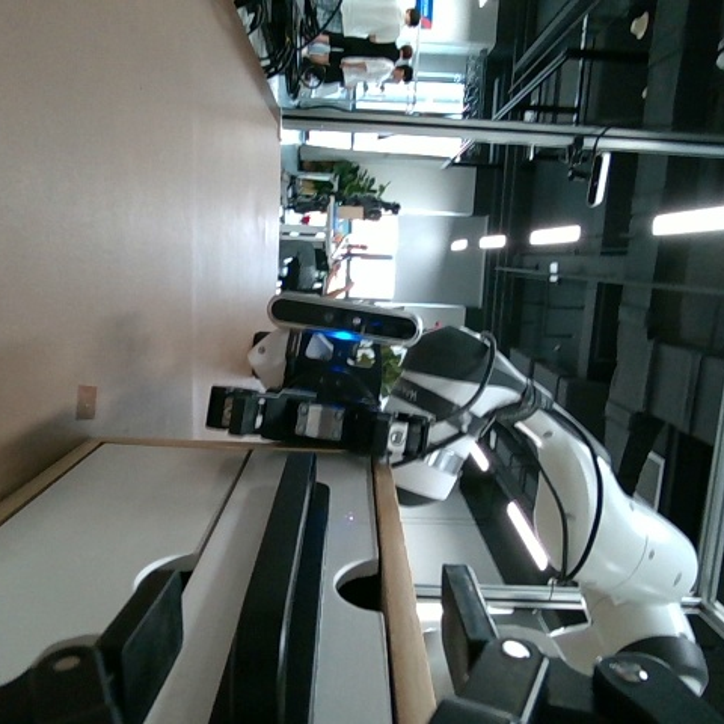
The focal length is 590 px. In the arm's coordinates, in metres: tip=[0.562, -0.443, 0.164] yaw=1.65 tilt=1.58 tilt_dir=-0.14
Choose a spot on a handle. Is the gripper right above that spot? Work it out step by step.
Handle: at (285, 604)
Spot straight below the gripper: left of the picture
Error right in the picture ≈ -0.013 m, after correcting for the viewing angle (in raw pixels, the point is right of the landing spot)
Error up in the picture ≈ -0.010 m
Picture right, in the arm's axes = (cos(yaw), sin(yaw)) = (cos(1.65), sin(1.65)) = (-0.079, 0.997)
Picture up, in the arm's axes = (-sin(yaw), cos(yaw)) = (-0.997, -0.079)
Move = error right × picture right + error up × picture up = -0.013 × (-0.079, 0.997) + (-0.010) × (-0.997, -0.079) = (0.011, -0.012) m
New position = tip + move = (0.562, -0.443) + (0.011, -0.012) = (0.573, -0.455) m
Length of the move = √(0.011² + (-0.012)²) = 0.016 m
Lined up (within 0.02 m)? 0.016 < 0.02, so yes
